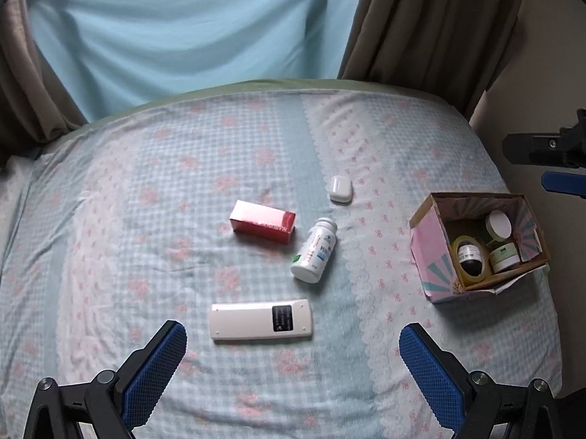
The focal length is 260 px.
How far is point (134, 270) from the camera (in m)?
0.40
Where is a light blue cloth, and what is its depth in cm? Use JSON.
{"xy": [164, 58], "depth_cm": 65.1}
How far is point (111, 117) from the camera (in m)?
0.59
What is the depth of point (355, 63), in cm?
66.6
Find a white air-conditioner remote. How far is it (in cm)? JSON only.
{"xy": [283, 318], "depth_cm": 37.2}
